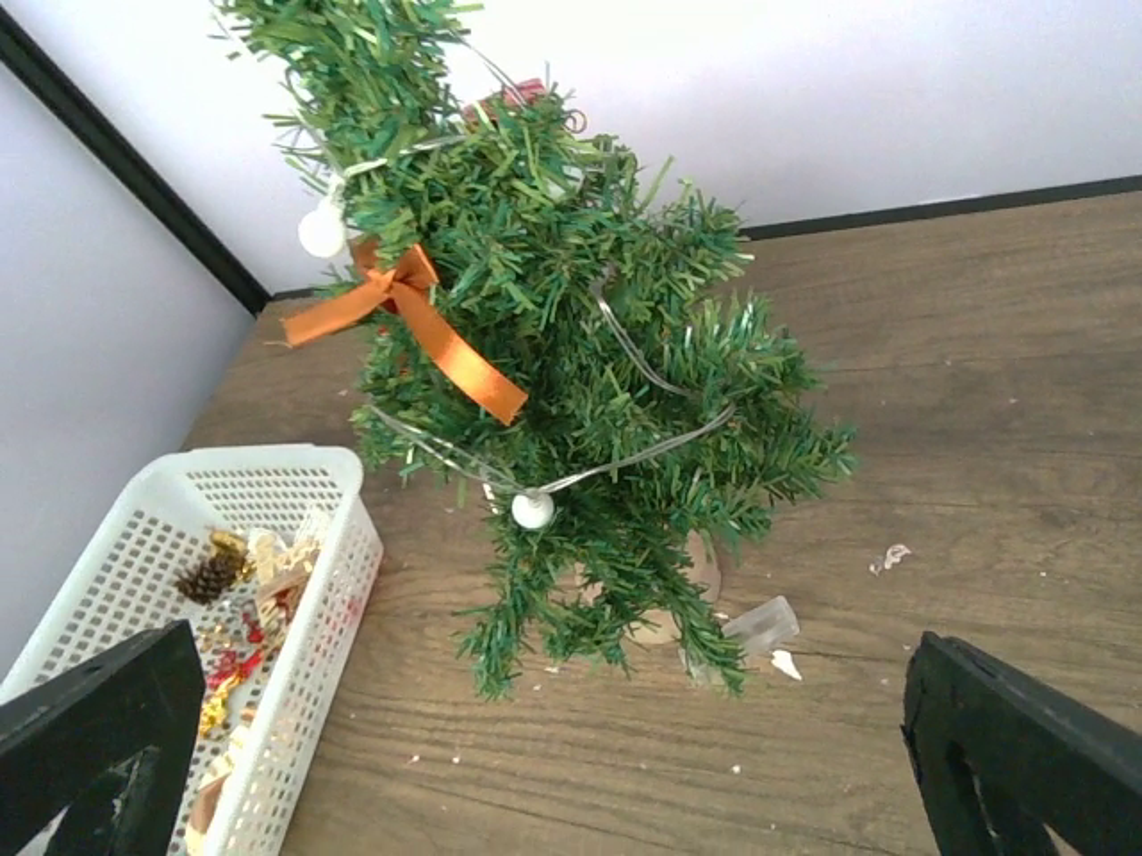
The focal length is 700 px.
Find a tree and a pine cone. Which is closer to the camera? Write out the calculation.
Tree: at (529, 214), depth ~ 23.9 cm
Pine cone: at (216, 571), depth ~ 64.1 cm
Depths: 23.9 < 64.1
Closer to the camera: tree
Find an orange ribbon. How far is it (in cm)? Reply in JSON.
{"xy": [402, 286], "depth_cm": 23.8}
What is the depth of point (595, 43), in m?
0.60
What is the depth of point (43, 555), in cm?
74.7
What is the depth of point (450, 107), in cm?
21.8
